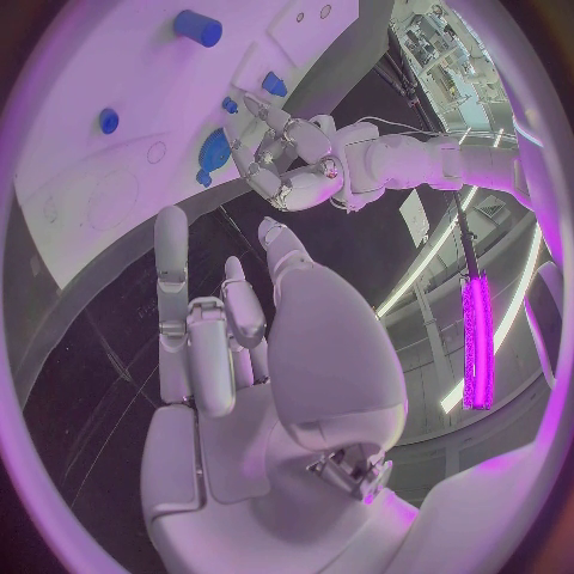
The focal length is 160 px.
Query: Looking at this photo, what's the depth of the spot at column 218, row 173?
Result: about 27.1 centimetres
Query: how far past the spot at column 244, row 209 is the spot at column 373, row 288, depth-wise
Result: about 15.5 centimetres
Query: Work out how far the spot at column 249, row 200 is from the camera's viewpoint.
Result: about 86.7 centimetres
